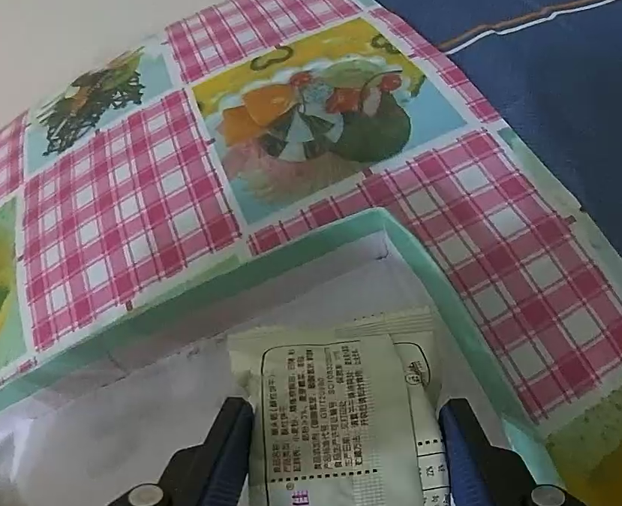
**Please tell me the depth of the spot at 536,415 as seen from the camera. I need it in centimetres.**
13.8 cm

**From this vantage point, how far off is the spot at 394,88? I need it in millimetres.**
223 mm

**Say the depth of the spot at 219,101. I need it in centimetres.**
24.5 cm

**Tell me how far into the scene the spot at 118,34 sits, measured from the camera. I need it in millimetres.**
300 mm

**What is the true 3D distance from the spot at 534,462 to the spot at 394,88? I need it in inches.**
7.2 in

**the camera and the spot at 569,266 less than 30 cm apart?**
yes

